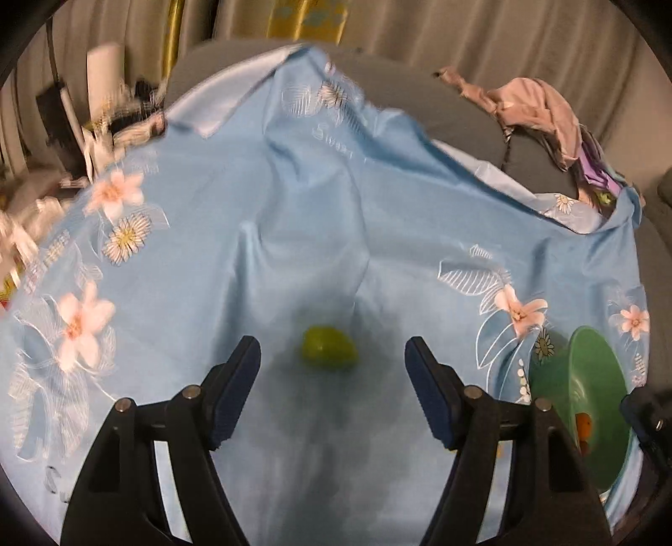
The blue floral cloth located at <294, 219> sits 268 millimetres from the camera.
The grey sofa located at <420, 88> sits 390 millimetres from the camera.
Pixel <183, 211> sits 258 millimetres from the camera.
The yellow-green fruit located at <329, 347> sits 180 millimetres from the camera.
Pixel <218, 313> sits 173 millimetres from the camera.
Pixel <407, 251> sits 273 millimetres from the camera.
